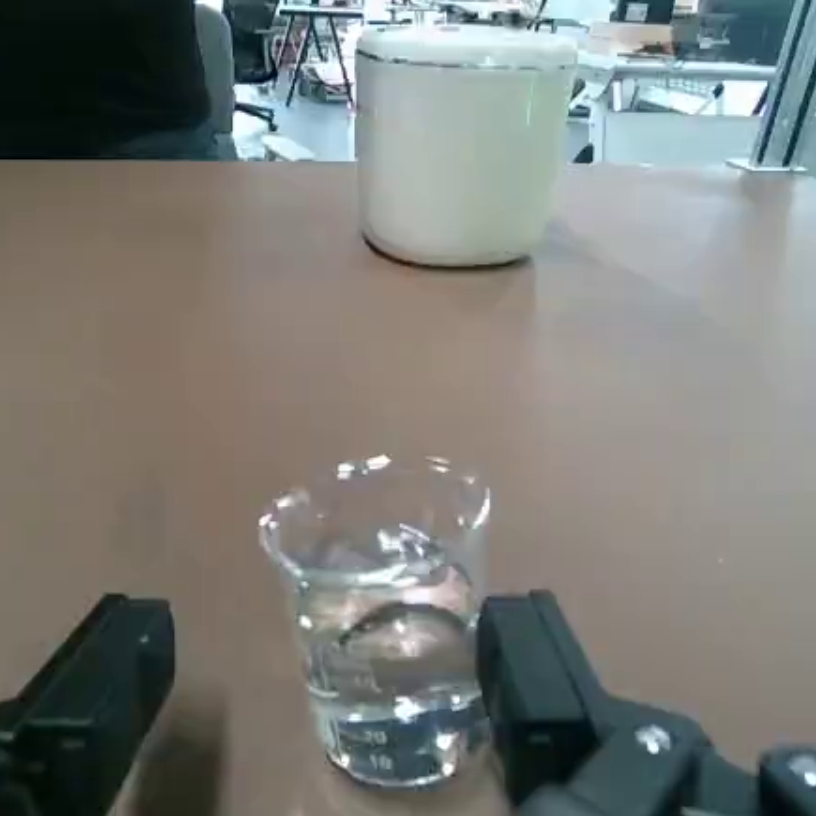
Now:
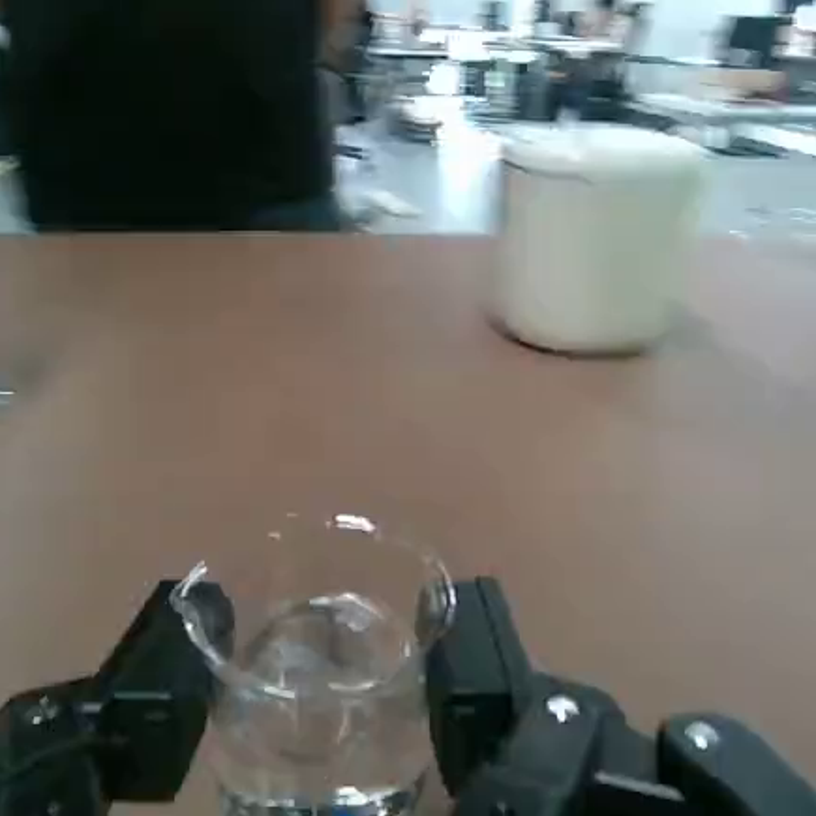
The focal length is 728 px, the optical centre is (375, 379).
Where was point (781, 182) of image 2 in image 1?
[676, 138]
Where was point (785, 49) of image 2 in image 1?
[678, 9]
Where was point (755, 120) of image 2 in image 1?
[648, 75]
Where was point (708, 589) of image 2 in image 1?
[561, 488]
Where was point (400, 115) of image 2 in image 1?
[311, 75]
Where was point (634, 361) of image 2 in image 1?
[507, 273]
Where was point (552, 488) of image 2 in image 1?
[402, 394]
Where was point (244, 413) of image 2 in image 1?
[61, 331]
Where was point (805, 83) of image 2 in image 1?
[695, 38]
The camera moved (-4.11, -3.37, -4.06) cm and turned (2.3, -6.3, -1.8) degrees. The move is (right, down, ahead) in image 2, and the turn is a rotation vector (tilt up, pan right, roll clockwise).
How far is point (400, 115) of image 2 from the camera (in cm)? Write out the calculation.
Match in image 1: (311, 75)
Lens distortion: small
Corrected for the turn = (311, 75) rotated by (-2.3, 6.3, 1.8) degrees = (401, 109)
Shift in y = 109 − 115 = -6 px, too small to triangulate
Estimated depth ≈ 556.0 cm
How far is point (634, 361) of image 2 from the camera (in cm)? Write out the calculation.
Match in image 1: (507, 273)
Lens distortion: small
Corrected for the turn = (507, 273) rotated by (-2.3, 6.3, 1.8) degrees = (594, 306)
Shift in y = 306 − 361 = -55 px
Pixels from centre = 306 − 379 = -73 px
Depth = (focal length × move down − pixels from centre × move ahead) ÷ shift = (728 × (-3.37) − (-73) × (-4.06)) ÷ (-55) = (-2453.36 − 296.38) ÷ (-55) = -2749.74 ÷ (-55) = 50.0 cm
